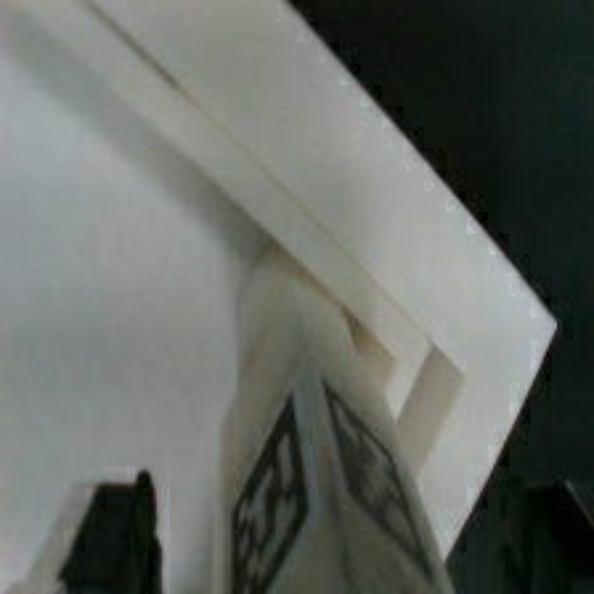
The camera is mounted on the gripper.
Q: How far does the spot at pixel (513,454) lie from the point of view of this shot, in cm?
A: I'd estimate 15.9 centimetres.
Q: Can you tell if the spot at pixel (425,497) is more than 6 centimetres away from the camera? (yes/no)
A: yes
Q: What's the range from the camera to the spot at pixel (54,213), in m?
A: Its depth is about 0.114 metres.
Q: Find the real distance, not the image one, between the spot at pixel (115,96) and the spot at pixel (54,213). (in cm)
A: Somewhere around 2.5 centimetres.
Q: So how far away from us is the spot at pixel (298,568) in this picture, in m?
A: Somewhere near 0.063 metres.
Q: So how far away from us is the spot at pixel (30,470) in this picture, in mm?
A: 130 millimetres or so.
